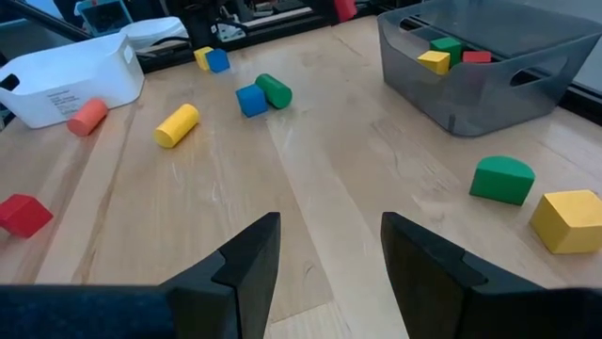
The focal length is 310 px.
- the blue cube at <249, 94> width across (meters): 0.036
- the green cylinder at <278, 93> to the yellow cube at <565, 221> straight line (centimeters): 31.8
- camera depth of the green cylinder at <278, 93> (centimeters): 40.0
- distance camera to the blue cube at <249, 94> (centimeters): 39.7
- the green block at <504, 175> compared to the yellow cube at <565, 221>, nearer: yellow cube
